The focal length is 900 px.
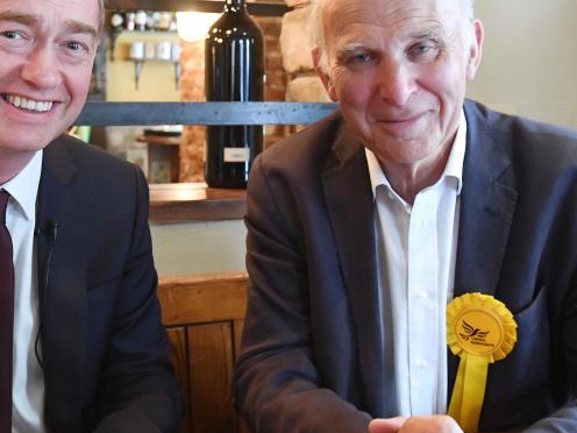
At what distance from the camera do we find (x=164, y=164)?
266 inches

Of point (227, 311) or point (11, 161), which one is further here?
point (227, 311)

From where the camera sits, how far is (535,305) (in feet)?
4.67

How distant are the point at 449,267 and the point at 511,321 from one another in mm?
136

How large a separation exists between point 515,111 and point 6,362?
238cm

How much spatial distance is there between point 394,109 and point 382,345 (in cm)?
37

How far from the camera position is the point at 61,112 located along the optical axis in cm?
129

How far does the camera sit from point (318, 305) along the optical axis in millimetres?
1471

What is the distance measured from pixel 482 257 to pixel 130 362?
578 millimetres

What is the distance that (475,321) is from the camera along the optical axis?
141cm

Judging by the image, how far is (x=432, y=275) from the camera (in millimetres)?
1474

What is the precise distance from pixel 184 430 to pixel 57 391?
0.40 m

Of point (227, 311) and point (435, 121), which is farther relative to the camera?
point (227, 311)

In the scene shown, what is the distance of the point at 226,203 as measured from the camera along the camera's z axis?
1.98m

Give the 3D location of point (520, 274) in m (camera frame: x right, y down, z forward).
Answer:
(0.35, 0.09, 1.43)

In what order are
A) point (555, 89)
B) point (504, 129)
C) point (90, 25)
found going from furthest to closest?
point (555, 89) > point (504, 129) > point (90, 25)

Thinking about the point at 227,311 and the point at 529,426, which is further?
the point at 227,311

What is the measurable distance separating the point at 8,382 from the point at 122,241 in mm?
291

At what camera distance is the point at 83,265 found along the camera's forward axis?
4.52ft

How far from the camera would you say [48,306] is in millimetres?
1332

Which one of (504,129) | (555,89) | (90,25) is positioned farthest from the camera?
(555,89)

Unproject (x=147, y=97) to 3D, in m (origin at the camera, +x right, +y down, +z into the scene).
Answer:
(-1.49, -1.26, 9.42)

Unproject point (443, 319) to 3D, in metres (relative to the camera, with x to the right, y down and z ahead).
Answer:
(0.25, 0.16, 1.47)
